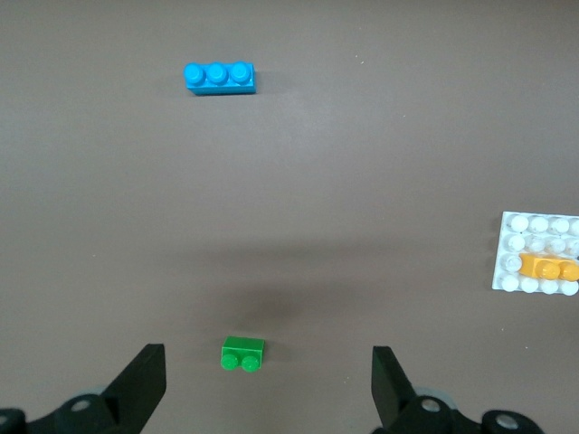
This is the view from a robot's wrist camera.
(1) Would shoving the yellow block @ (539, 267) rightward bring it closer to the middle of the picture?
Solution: No
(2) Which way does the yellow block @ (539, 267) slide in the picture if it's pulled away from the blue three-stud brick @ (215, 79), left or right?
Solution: Right
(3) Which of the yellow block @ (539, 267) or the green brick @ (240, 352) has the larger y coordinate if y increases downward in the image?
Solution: The green brick
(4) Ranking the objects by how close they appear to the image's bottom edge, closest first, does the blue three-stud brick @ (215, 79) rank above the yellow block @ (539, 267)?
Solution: No
